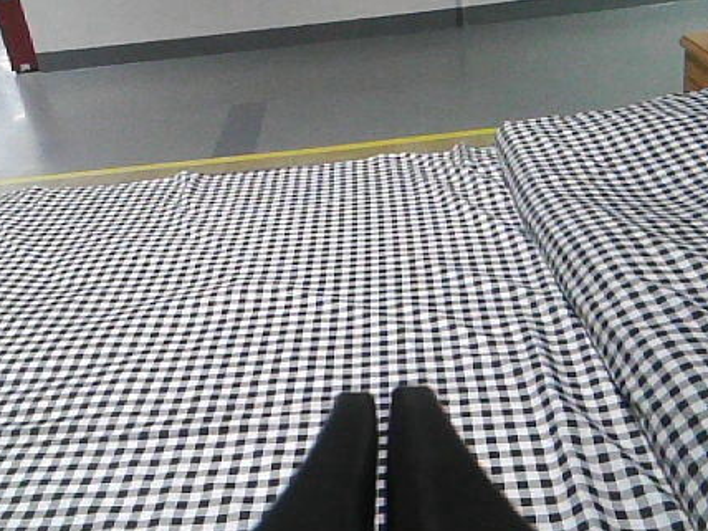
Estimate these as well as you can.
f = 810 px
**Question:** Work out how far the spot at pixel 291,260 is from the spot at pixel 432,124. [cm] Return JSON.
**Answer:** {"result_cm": 205.5}

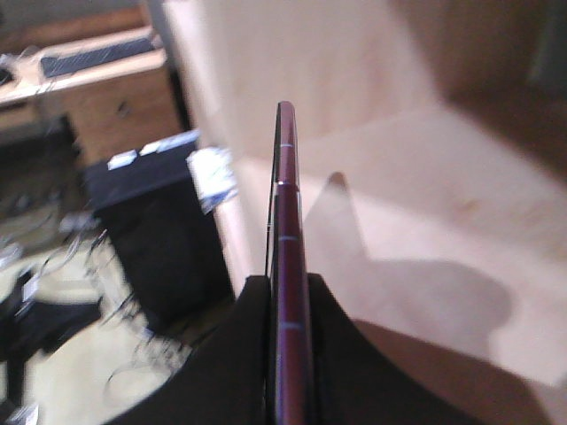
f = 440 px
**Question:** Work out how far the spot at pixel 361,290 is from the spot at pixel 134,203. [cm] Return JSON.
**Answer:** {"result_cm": 110.7}

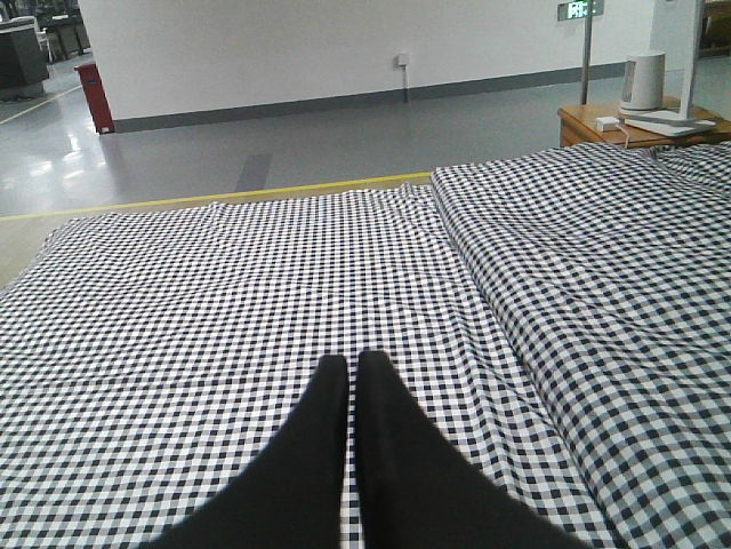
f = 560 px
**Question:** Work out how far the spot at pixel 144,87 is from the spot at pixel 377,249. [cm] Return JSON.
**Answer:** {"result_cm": 386.9}

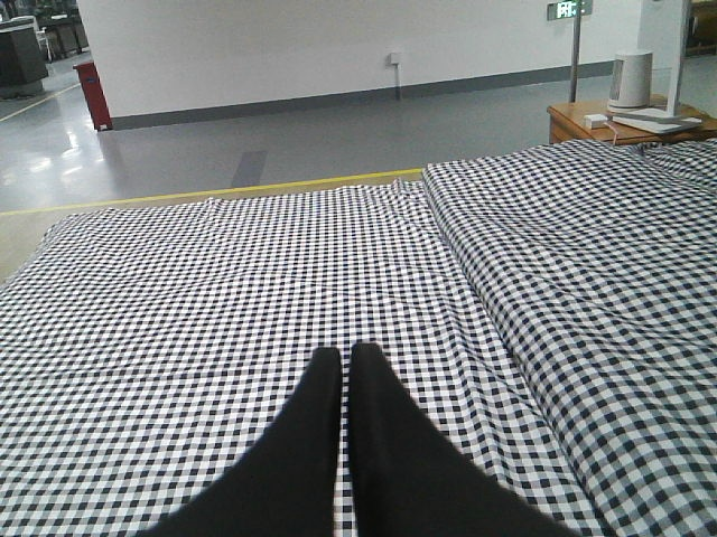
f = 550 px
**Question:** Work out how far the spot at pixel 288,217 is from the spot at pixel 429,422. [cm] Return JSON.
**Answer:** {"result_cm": 129.3}

